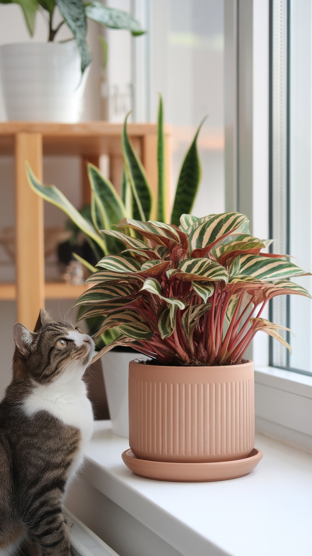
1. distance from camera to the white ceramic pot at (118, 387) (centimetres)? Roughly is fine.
About 120 centimetres
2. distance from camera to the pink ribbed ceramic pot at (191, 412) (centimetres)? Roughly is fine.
About 99 centimetres
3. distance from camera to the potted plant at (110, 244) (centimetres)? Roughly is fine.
About 125 centimetres
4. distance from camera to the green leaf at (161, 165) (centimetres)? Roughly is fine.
About 125 centimetres
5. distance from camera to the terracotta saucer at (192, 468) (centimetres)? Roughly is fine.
About 99 centimetres
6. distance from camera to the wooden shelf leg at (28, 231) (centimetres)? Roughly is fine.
About 147 centimetres
